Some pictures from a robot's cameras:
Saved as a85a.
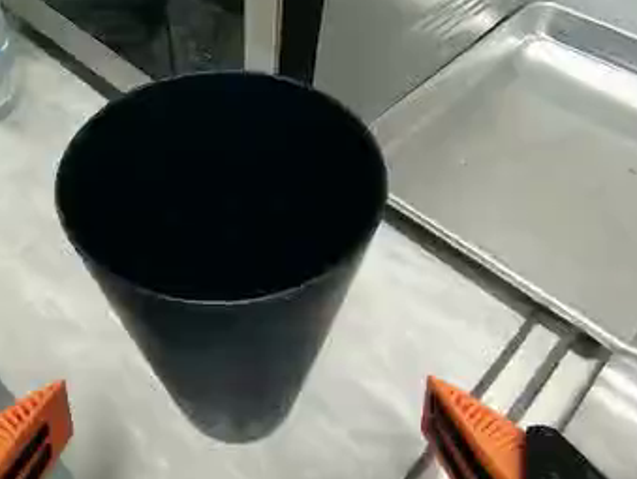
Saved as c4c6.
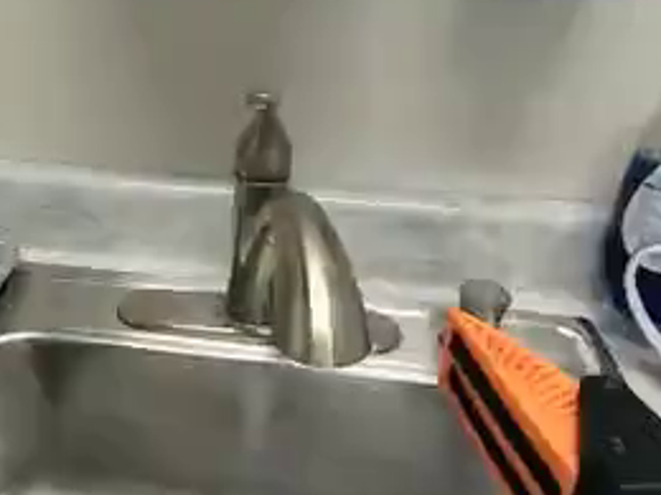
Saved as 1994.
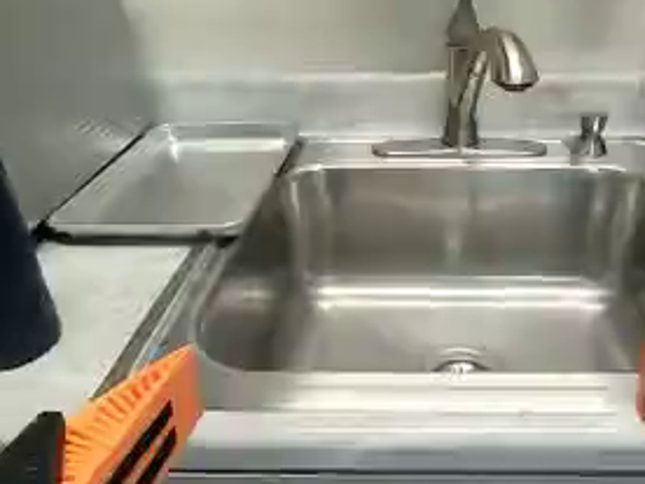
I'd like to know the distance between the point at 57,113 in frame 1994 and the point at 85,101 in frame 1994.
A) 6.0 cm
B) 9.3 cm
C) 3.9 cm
A
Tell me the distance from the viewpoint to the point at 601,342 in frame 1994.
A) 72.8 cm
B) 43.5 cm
A
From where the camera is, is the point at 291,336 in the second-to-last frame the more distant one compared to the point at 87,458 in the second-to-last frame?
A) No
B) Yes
A
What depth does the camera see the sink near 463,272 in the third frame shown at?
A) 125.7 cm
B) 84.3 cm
B
